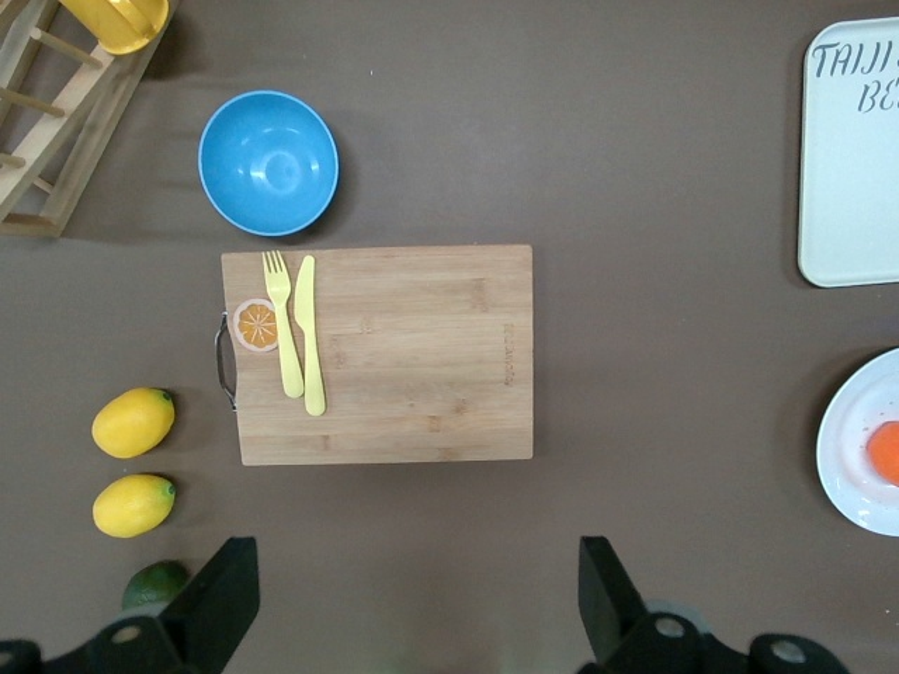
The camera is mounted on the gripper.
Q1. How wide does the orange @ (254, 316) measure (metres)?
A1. about 0.046 m

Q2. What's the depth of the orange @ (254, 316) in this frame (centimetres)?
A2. about 57.9 cm

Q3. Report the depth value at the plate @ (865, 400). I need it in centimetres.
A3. about 60.9 cm

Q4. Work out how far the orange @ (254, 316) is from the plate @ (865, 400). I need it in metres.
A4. about 0.684 m

